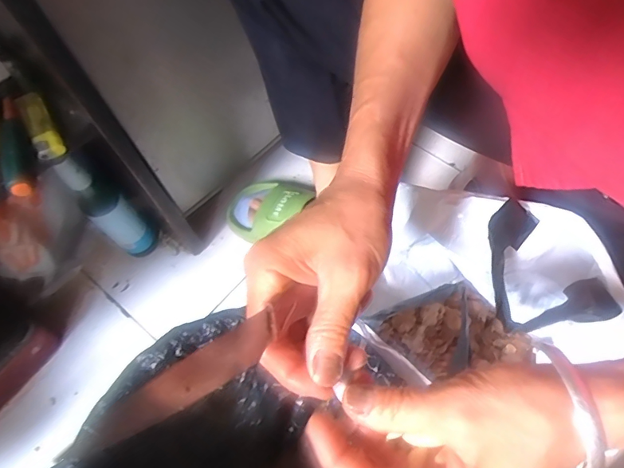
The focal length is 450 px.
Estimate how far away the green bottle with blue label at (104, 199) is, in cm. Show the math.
Edge pixels: (58, 160), (150, 252)
Physical size ≈ 17.3 cm
Size in the image = sqrt((150 - 58)^2 + (252 - 160)^2) = 130 px
Depth = focal length * physical size / size in the image = 450 * 17.3 / 130 = 59.9 cm
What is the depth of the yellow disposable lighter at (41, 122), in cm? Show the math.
Edge pixels: (25, 93), (56, 160)
Physical size ≈ 6.9 cm
Size in the image = sqrt((56 - 25)^2 + (160 - 93)^2) = 74 px
Depth = focal length * physical size / size in the image = 450 * 6.9 / 74 = 42.0 cm
